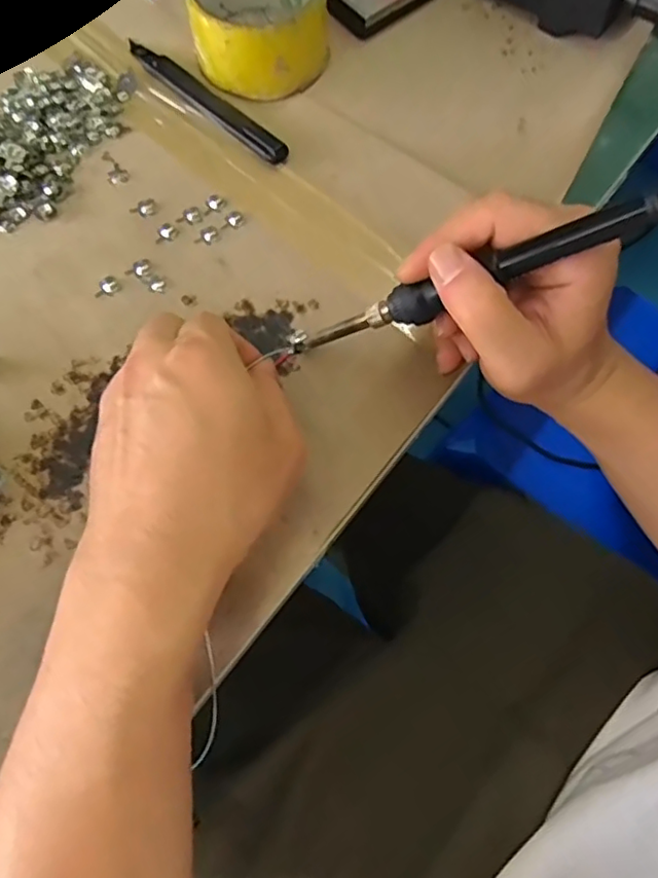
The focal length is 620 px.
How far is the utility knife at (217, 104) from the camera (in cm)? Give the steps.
Opposite edges: (129, 43), (286, 161)
Physical span across the line of sight ≈ 12.3 cm
Span in pixels = √((286 - 129)² + (161 - 43)²) = 196 px
Depth = focal length × physical span / span in pixels = 620 × 12.3 / 196 = 38.9 cm
